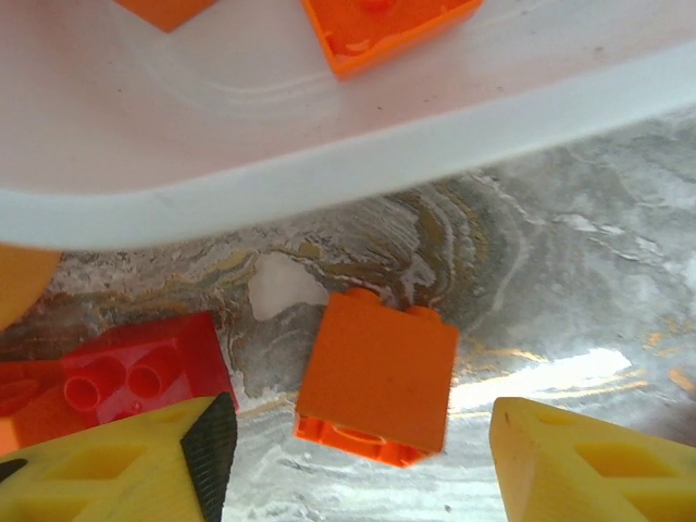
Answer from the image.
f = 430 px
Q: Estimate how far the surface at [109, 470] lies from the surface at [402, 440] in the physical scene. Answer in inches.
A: 2.2
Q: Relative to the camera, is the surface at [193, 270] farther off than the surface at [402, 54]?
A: yes
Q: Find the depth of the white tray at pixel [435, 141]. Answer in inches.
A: 1.8
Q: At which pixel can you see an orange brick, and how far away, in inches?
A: [377, 375], 3.8 in
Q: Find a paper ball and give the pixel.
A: paper ball not found
